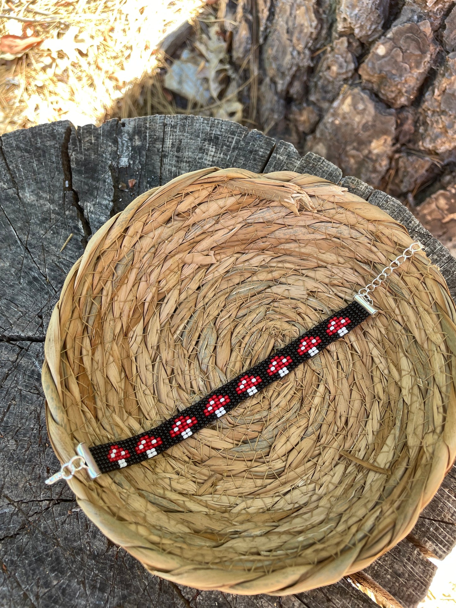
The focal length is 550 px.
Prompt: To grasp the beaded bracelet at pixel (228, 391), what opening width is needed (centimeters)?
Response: 1

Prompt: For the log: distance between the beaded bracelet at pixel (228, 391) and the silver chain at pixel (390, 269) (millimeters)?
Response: 99

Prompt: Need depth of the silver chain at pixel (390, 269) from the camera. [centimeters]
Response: 27

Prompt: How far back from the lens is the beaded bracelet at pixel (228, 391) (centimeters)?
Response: 27

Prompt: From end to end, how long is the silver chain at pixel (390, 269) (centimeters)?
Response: 4

